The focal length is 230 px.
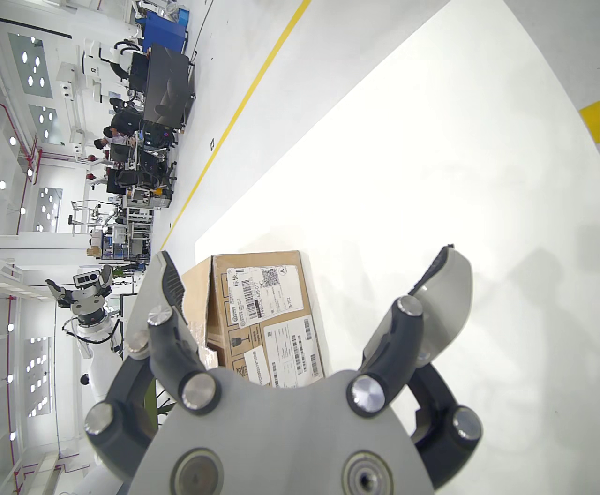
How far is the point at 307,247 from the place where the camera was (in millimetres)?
394

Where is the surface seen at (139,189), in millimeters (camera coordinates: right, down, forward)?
(-2675, -836, 3849)

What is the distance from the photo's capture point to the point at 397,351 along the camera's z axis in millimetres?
65

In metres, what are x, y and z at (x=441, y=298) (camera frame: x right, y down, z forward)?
(0.054, 0.022, 0.078)

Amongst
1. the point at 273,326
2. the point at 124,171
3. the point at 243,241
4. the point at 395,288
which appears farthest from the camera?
the point at 124,171

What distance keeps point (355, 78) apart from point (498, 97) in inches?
43.07

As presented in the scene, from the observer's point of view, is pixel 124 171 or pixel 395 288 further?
pixel 124 171

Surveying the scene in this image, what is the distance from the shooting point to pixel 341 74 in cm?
112.1

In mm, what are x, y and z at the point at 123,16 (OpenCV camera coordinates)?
(-2521, -3305, 3003)

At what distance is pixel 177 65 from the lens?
9.255 feet

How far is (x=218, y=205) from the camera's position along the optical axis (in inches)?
94.13

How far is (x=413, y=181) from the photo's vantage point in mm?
247

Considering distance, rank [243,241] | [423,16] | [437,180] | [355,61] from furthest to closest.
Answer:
[355,61]
[423,16]
[243,241]
[437,180]

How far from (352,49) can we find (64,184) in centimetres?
742.8

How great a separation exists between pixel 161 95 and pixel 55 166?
479.1 centimetres

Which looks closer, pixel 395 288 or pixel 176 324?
pixel 176 324

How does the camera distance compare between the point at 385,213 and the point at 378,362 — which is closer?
the point at 378,362

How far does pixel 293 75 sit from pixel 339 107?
1.403m

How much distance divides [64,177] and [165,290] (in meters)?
7.908

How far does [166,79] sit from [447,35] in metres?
3.725

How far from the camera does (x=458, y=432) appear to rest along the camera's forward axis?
0.056 meters

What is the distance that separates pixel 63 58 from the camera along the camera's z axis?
3768 millimetres

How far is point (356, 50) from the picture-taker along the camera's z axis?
1.045m
